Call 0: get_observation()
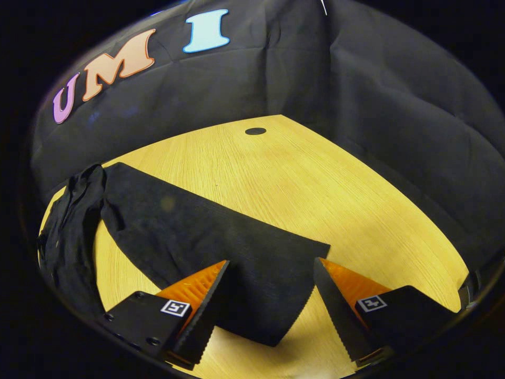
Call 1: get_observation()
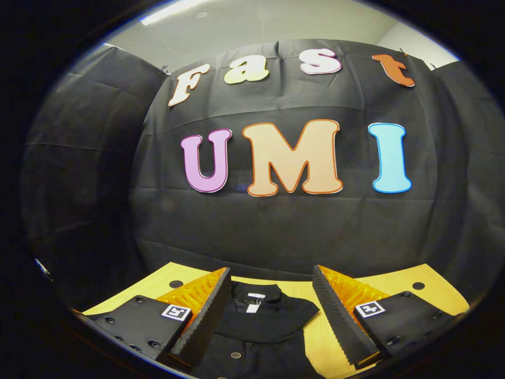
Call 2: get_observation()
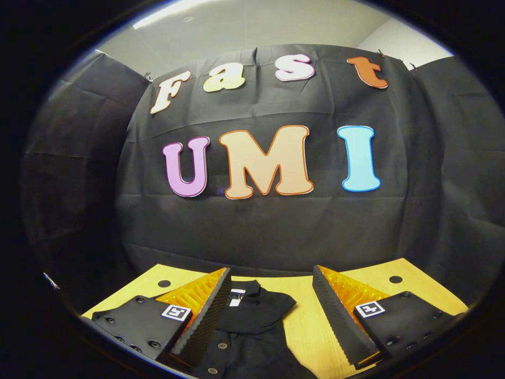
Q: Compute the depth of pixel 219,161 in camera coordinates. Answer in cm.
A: 71.6
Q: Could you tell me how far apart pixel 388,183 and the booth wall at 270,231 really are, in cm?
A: 54.0
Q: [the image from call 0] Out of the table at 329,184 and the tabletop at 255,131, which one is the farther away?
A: tabletop
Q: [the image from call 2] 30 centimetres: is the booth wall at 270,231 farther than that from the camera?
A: Yes.
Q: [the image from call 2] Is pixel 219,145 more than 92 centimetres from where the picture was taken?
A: No.
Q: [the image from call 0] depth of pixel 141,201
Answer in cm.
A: 23.7
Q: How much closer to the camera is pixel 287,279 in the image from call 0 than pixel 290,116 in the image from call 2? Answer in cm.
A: 51.5
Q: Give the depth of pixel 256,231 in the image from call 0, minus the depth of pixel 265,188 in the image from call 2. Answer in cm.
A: -49.3
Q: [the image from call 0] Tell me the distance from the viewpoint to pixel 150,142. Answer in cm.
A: 57.3
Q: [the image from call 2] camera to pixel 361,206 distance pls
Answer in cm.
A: 57.8
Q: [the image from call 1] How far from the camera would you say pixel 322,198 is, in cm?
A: 57.4
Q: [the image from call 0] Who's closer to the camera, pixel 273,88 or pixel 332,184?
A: pixel 332,184
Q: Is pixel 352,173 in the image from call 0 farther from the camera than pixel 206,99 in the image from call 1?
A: No.
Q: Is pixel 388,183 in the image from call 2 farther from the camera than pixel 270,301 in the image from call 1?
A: Yes.
